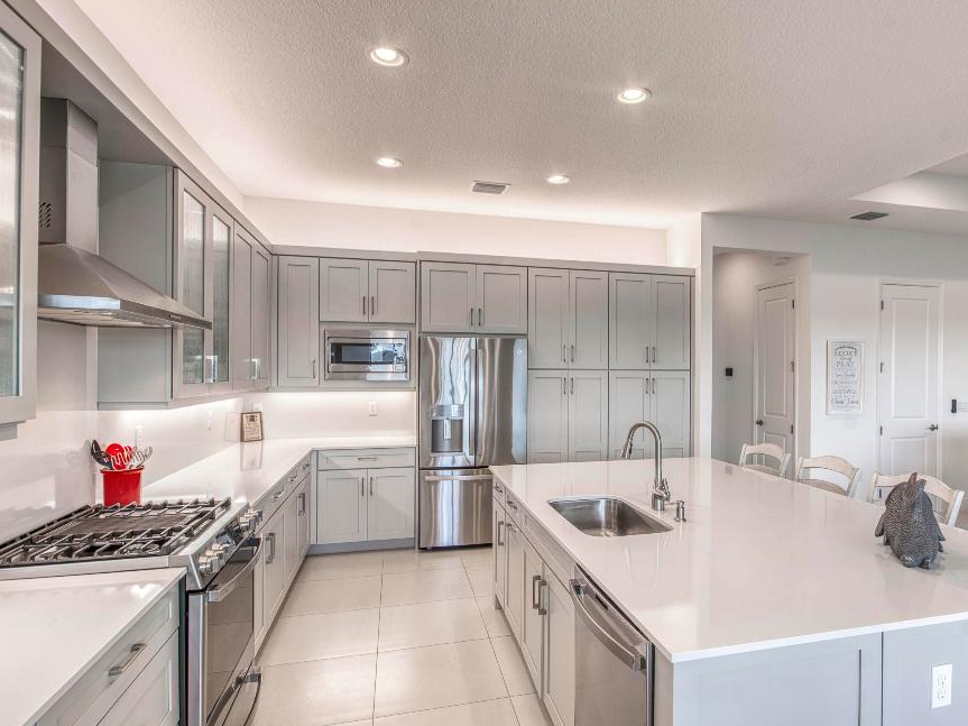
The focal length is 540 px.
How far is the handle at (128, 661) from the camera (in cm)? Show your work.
Edge pixels: (142, 642), (109, 678)
Real span ≈ 11.8 cm
Span in the image = √((142 - 109)² + (678 - 642)²) = 49 px
Distance = focal length · real span / span in the image = 540 · 11.8 / 49 = 130.0 cm
